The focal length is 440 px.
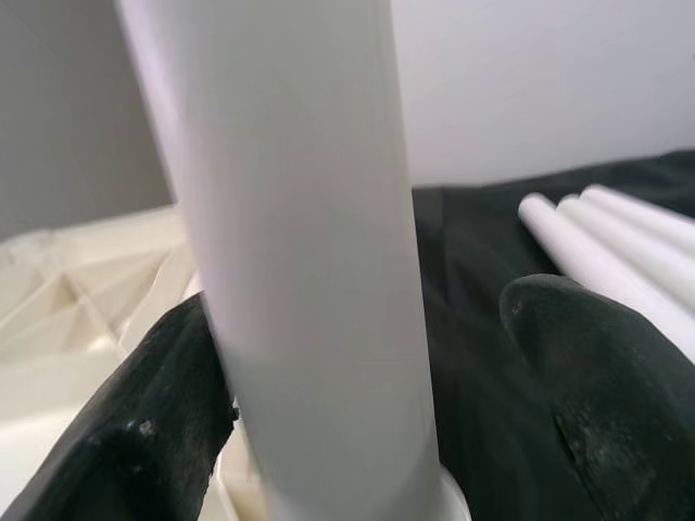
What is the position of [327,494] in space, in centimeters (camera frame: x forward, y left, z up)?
(7.8, 0.4, -4.3)

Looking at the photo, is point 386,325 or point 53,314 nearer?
point 386,325

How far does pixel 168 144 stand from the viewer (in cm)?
6.4

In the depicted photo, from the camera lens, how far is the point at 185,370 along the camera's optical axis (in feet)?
0.21

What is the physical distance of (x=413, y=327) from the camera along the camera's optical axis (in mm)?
82

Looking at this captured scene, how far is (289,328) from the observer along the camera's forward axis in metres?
0.07

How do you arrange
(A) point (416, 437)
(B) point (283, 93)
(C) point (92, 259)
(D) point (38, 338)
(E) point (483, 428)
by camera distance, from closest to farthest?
(B) point (283, 93) < (A) point (416, 437) < (E) point (483, 428) < (D) point (38, 338) < (C) point (92, 259)

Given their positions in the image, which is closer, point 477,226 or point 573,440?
point 573,440

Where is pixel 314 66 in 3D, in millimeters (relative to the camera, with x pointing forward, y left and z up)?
(62, 5, 26)

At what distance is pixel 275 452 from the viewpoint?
7.8 centimetres

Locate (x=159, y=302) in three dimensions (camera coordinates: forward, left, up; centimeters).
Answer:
(31.9, 13.8, -3.6)

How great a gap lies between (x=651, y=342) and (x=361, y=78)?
0.190 ft

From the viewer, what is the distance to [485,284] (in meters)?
0.26

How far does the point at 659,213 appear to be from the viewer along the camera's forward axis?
0.26 meters

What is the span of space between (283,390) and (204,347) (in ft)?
0.05

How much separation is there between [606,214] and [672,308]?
0.404 ft

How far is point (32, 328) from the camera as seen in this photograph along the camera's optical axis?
296mm

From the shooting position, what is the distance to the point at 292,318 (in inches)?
2.69

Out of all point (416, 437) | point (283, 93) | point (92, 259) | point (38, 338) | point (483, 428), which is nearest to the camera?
point (283, 93)

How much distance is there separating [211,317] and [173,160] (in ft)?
0.09

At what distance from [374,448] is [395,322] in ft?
0.07

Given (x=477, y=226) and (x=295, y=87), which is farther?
(x=477, y=226)

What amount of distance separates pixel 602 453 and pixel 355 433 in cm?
3.9
